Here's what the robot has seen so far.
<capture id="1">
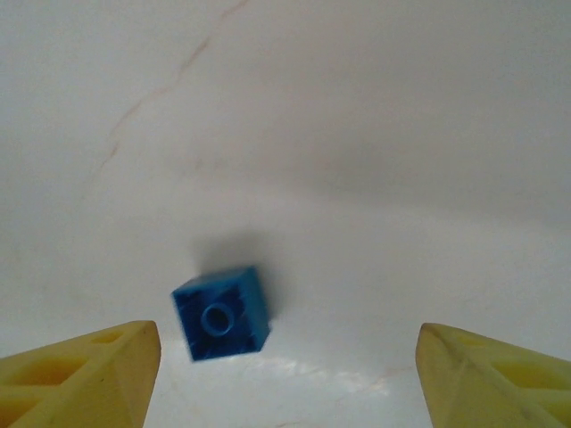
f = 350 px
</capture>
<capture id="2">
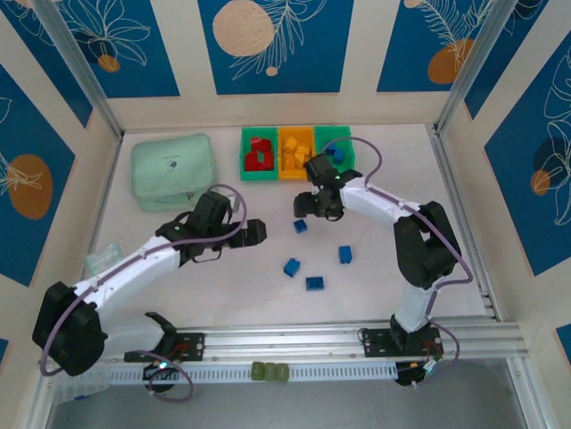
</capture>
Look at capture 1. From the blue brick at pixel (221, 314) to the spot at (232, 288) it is 0.5 inches.
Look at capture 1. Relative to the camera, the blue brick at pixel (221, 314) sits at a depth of 5.8 inches.
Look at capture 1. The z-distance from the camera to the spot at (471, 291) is 5.7 inches.
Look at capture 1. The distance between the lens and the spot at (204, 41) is 6.0 inches.
